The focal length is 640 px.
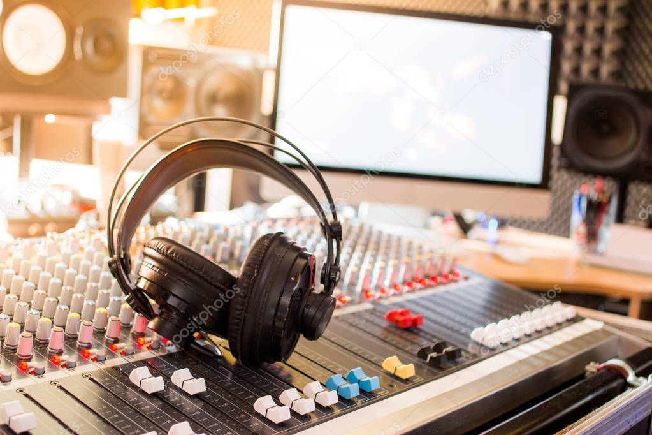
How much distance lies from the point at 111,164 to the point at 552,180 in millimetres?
2097

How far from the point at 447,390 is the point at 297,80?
94 centimetres

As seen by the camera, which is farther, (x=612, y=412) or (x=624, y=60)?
(x=624, y=60)

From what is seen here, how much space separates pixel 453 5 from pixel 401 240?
7.28 ft

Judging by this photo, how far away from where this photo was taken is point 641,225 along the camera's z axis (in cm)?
194

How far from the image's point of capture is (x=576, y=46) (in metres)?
2.96

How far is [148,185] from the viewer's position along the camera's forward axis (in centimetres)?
74

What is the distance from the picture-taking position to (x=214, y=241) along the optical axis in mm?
1072

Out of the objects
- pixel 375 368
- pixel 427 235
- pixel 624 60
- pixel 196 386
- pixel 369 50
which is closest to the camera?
pixel 196 386

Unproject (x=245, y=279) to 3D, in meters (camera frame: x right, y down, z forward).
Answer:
(-0.09, 0.07, 0.69)

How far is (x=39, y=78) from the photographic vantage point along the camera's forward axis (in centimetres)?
109

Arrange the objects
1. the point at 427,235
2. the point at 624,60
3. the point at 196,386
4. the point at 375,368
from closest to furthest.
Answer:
the point at 196,386 < the point at 375,368 < the point at 427,235 < the point at 624,60

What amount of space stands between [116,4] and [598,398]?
1.02m

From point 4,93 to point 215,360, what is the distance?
632 mm

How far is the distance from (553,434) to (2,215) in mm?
1058

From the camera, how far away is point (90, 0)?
1129mm

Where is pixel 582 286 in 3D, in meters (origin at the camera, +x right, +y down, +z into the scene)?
(0.67, 0.18, 1.67)

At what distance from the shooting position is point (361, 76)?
1.55 meters

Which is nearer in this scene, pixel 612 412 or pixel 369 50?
pixel 612 412

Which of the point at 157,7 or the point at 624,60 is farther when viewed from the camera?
the point at 624,60

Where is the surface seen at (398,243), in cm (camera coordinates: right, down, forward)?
(15, 5, 130)

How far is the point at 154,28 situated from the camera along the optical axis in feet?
6.17

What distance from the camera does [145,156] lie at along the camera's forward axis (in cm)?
175
